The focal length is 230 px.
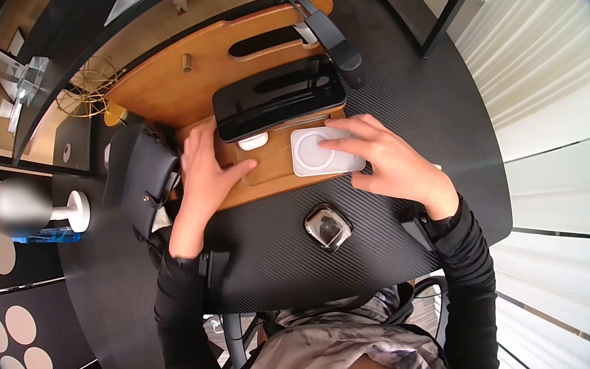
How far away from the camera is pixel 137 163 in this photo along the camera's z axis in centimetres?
25.5

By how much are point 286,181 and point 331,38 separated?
0.19 metres

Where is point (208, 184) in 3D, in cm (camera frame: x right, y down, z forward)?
(-10.3, -0.1, 25.8)

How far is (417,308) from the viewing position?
3.179 ft

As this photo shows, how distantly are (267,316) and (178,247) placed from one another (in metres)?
0.34

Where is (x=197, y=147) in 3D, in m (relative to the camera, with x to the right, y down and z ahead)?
(-0.126, -0.048, 0.270)

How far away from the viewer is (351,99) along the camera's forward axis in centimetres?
32.5

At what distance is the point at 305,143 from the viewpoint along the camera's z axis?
294mm

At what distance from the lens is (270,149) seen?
12.54 inches

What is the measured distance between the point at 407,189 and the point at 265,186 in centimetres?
18.8

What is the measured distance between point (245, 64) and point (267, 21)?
67 millimetres

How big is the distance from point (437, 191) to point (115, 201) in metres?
0.44

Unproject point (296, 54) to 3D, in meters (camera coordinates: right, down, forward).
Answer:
(0.002, -0.158, 0.242)

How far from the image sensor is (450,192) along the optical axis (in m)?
0.20

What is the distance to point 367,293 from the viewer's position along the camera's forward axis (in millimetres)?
379

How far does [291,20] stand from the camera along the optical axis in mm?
178

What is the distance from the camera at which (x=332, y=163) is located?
28.9 centimetres
